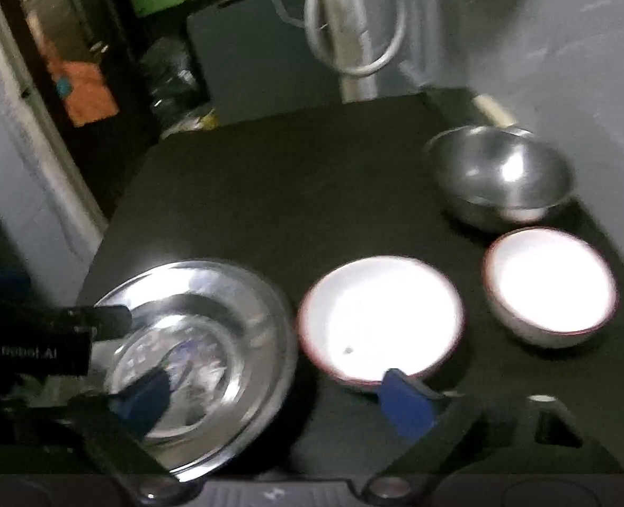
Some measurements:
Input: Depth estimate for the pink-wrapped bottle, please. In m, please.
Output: pink-wrapped bottle not visible
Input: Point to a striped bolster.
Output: no striped bolster in this image
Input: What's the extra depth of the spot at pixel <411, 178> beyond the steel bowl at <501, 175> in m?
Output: 0.064 m
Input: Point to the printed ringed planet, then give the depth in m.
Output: no printed ringed planet in view
